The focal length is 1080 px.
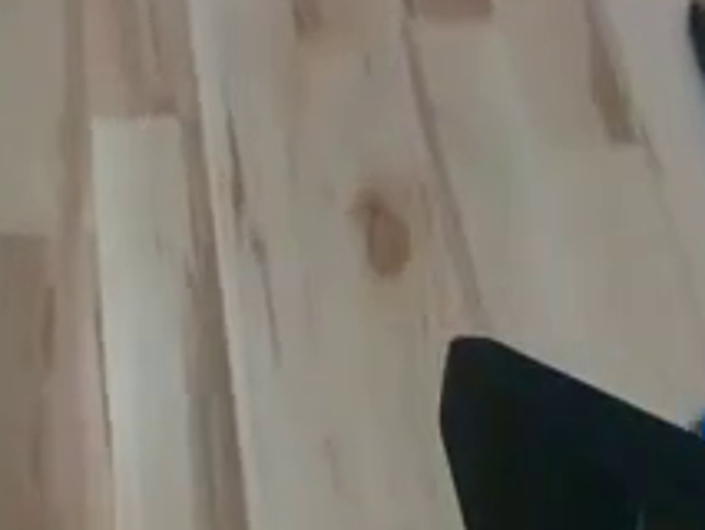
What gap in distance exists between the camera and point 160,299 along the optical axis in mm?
390

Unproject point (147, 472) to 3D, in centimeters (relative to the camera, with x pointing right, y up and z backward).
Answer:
(-7.0, -7.0, -36.2)

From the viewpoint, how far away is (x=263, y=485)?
0.370 metres

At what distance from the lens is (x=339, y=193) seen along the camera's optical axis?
0.427 m

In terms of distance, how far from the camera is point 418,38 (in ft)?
1.536

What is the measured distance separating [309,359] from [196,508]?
68mm

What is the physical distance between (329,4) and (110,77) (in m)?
0.103

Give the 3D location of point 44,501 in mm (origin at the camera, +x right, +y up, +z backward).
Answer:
(-103, -79, -350)

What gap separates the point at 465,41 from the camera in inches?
18.60

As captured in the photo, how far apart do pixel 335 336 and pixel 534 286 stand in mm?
80

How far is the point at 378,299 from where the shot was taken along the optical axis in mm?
410

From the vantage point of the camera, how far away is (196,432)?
373mm

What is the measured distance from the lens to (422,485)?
0.384 m

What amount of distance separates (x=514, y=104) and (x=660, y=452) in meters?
0.387

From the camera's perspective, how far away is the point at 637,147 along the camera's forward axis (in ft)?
1.531

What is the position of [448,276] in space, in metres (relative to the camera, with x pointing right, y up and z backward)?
(0.034, -0.004, -0.421)
